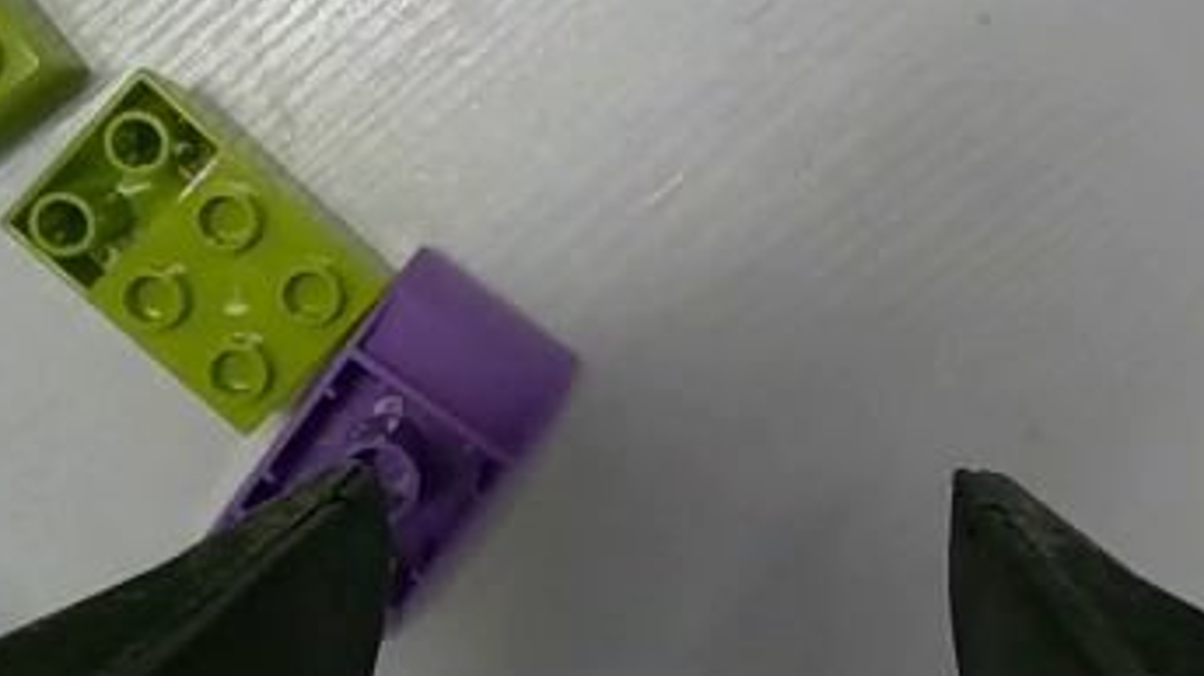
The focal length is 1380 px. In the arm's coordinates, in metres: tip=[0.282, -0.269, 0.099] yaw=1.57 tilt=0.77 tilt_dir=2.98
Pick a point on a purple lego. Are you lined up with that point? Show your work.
Purple lego: pixel (446, 387)
Spot straight below the gripper: (609, 383)
Gap right in the picture ≈ -0.026 m
Gap up in the picture ≈ 0.003 m
Picture right, in the arm's axes = (cos(yaw), sin(yaw)) = (cos(1.57), sin(1.57)) = (0.001, 1.000)
Picture up, in the arm's axes = (-sin(yaw), cos(yaw)) = (-1.000, 0.001)
Move = gap right × picture right + gap up × picture up = -0.026 × (0.001, 1.000) + 0.003 × (-1.000, 0.001) = (-0.003, -0.026) m
Goal = tip + move = (0.282, -0.269) + (-0.003, -0.026) = (0.279, -0.295) m
Distance to move = √((-0.003)² + (-0.026)²) = 0.026 m
Lined up (within 0.02 m)? 0.026 ≥ 0.02, so no
